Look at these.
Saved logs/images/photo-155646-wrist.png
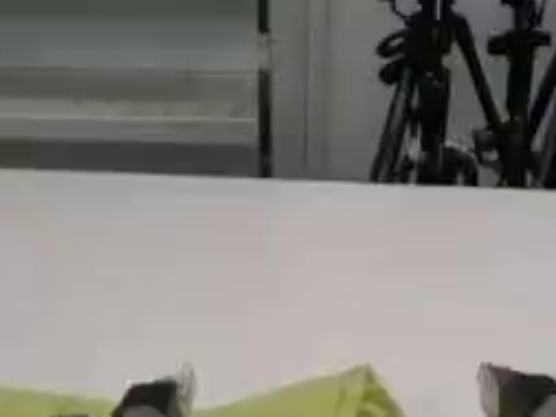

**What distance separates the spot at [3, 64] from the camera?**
about 1.54 m

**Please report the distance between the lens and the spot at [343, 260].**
about 0.51 m

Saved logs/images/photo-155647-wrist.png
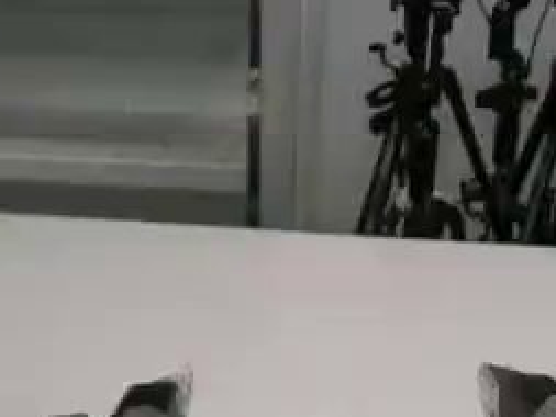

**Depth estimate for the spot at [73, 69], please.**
about 1.49 m

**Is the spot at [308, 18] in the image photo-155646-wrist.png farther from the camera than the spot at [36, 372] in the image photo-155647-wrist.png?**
yes

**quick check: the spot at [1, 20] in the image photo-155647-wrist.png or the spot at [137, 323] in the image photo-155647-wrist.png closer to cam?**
the spot at [137, 323] in the image photo-155647-wrist.png

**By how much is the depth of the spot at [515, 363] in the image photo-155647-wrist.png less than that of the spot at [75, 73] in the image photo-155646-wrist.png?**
1.03 m

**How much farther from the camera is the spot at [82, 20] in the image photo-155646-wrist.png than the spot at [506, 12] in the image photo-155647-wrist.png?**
0.35 m

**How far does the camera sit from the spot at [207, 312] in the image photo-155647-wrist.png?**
about 0.50 m

